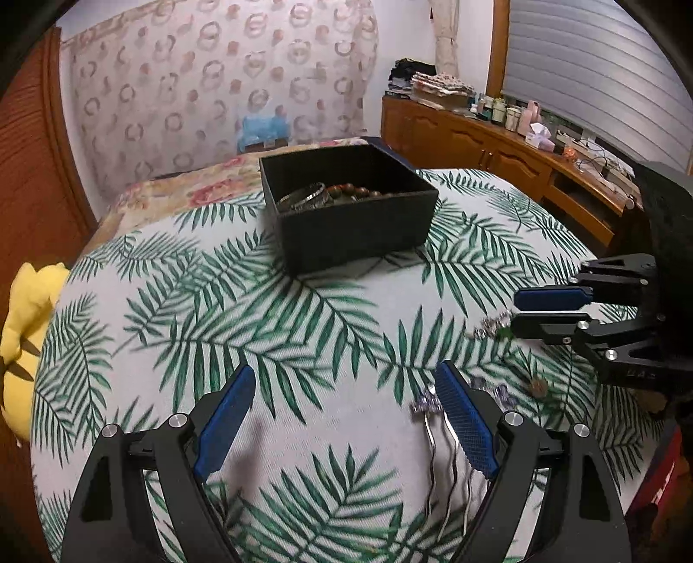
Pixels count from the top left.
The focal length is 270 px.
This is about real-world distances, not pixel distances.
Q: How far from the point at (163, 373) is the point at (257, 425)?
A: ~7.9 centimeters
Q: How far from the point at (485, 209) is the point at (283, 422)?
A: ~32.6 centimeters
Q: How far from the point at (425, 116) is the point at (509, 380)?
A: ~187.8 centimeters
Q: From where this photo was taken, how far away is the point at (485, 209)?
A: Looks like 29.8 centimeters.
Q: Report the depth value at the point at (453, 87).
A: The point at (453, 87) sits about 119.6 centimeters away.
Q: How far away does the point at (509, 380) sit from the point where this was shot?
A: Roughly 14.9 centimeters.
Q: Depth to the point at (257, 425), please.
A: I'd say 12.9 centimeters.
